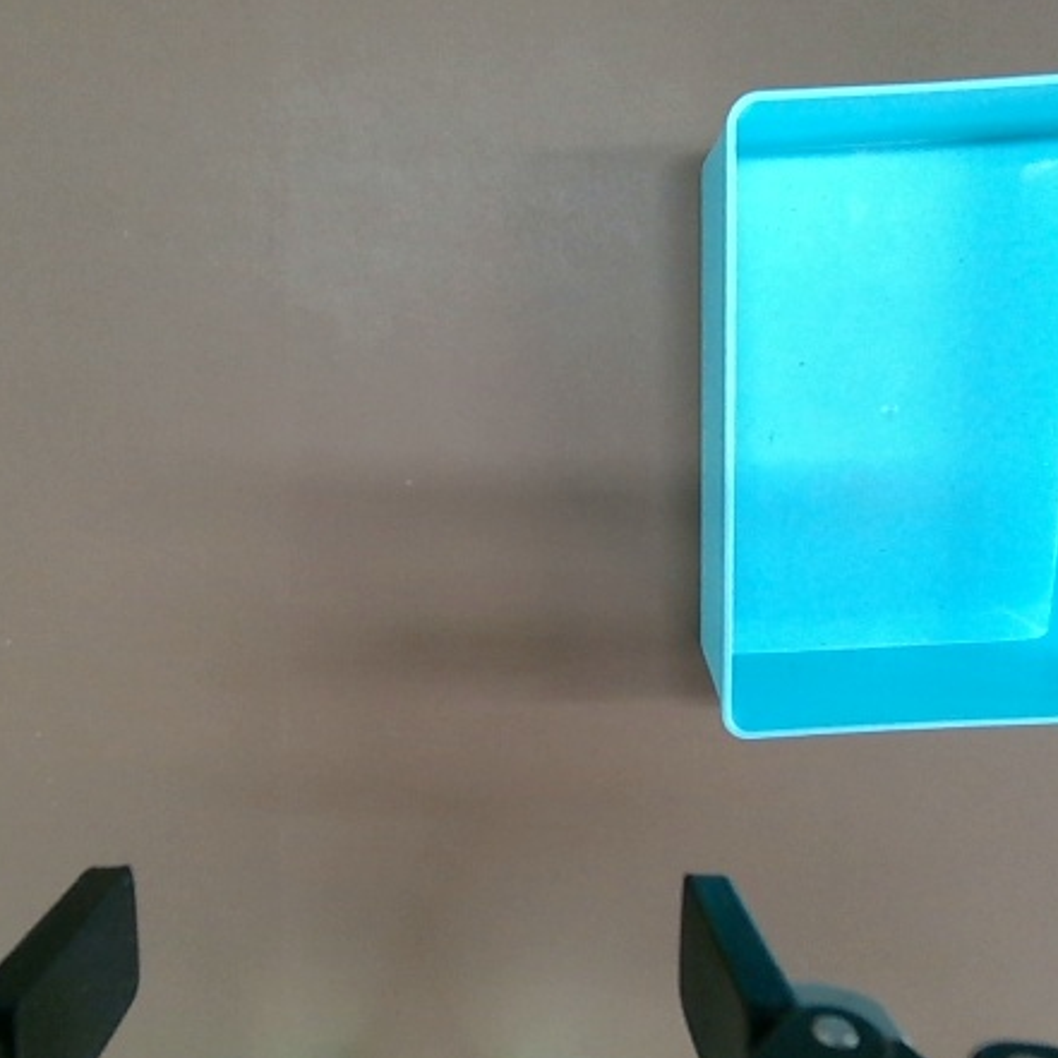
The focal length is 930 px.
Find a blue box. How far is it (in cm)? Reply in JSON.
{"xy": [903, 389], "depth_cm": 54.9}
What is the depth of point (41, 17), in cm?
50.9
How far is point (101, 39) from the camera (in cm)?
51.1
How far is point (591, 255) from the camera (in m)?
0.535
